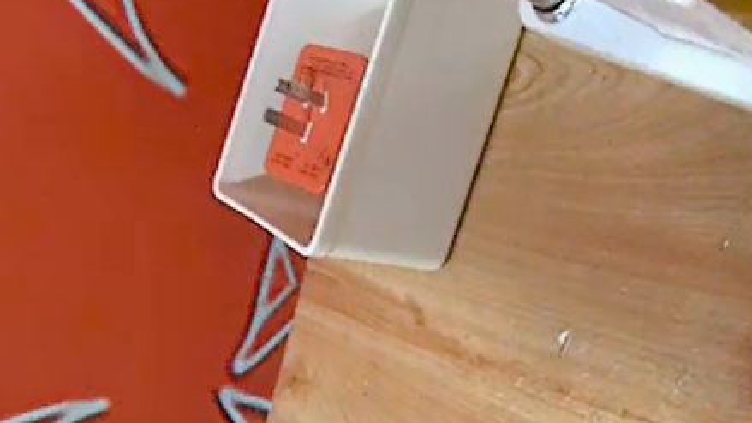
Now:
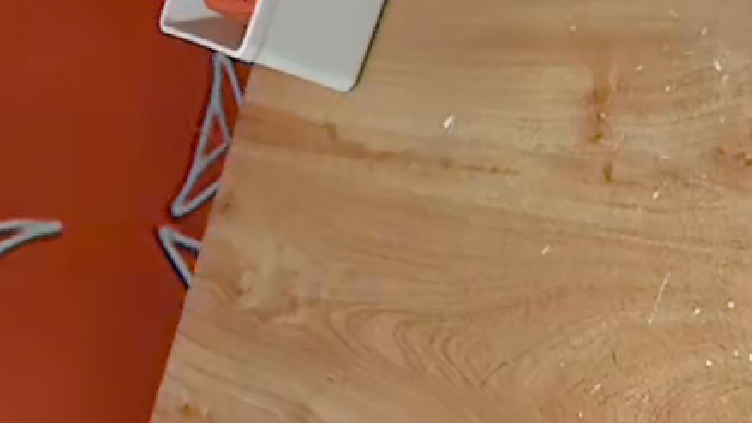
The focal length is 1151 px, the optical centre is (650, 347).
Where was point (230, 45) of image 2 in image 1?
[299, 235]
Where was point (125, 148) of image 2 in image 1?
[179, 308]
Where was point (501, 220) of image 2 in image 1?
out of view
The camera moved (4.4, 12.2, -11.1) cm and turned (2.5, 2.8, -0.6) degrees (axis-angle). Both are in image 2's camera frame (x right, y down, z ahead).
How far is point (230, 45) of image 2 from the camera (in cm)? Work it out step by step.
Match in image 1: (299, 235)
Lens distortion: small, but non-square pixels can throw off triangulation
Depth ≈ 60.3 cm
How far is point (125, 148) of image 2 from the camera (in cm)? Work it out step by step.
Match in image 1: (179, 308)
Lens distortion: small, but non-square pixels can throw off triangulation
Depth ≈ 72.8 cm
